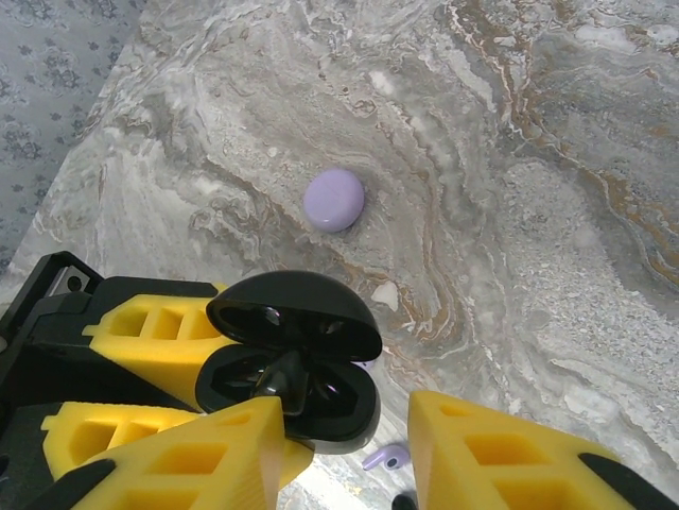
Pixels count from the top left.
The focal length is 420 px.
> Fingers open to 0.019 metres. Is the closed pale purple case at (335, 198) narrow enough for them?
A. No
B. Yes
A. No
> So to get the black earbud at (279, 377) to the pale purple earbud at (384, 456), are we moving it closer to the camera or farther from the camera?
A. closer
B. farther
B. farther
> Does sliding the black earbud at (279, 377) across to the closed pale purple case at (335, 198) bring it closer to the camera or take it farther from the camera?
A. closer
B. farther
B. farther
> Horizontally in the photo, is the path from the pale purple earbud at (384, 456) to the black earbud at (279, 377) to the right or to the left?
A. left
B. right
A. left
